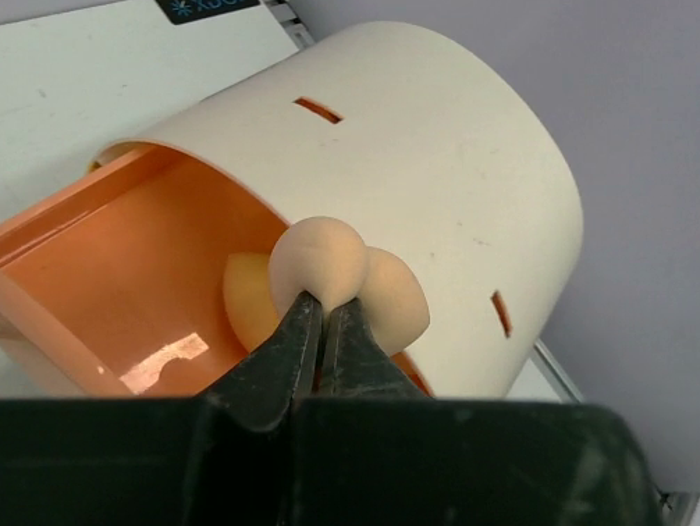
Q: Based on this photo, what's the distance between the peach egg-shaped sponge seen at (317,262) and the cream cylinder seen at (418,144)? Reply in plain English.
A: I'd say 115 mm.
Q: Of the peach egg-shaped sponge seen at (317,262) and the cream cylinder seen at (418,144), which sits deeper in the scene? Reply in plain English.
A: It would be the cream cylinder.
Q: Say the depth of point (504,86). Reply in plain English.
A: Maybe 277 mm.
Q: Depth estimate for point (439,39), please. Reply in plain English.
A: About 283 mm.
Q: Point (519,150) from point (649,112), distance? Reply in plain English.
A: Looks like 258 mm.
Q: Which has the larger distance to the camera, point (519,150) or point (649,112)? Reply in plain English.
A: That's point (649,112).
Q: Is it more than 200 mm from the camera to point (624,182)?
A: yes
